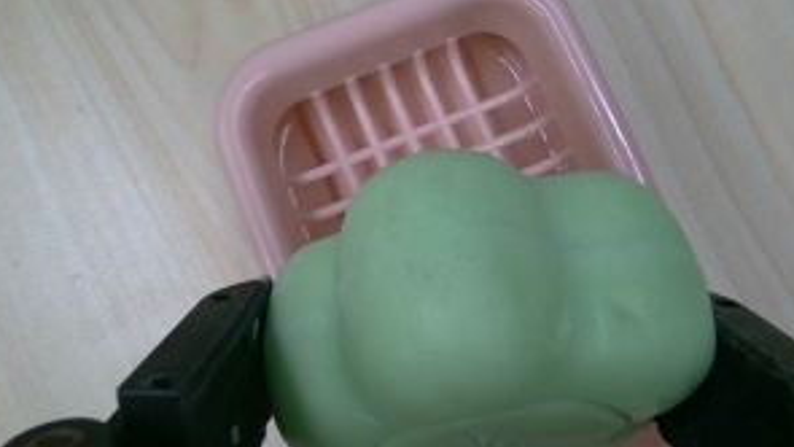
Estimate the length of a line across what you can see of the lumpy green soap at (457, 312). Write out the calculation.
Physical size ≈ 5.9 cm
Opposite edges: (265, 345), (701, 272)
Size in the image = √((701 - 265)² + (345 - 272)²) = 442 px
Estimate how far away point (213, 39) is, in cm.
16.3
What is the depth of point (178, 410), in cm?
6.4
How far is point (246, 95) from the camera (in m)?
0.13
